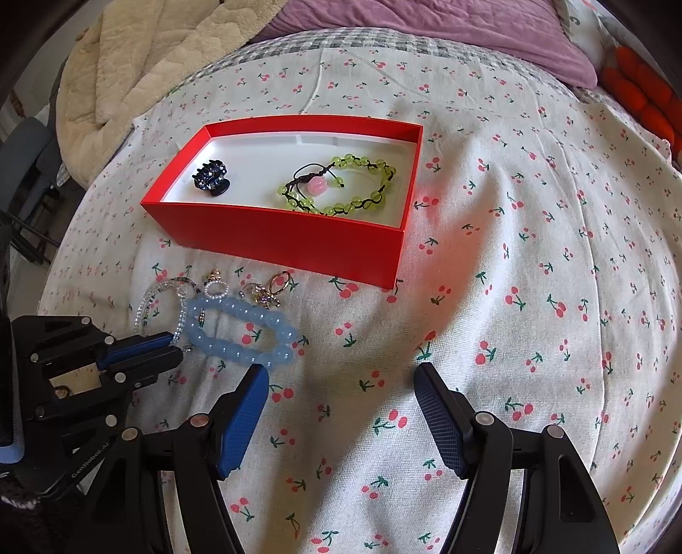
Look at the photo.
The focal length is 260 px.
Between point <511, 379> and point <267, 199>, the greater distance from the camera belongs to point <267, 199>.
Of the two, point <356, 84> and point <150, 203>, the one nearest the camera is point <150, 203>.
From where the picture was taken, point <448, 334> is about 130 millimeters away.
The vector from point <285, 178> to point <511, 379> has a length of 185 millimeters.
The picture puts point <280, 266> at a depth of 169 millimeters.
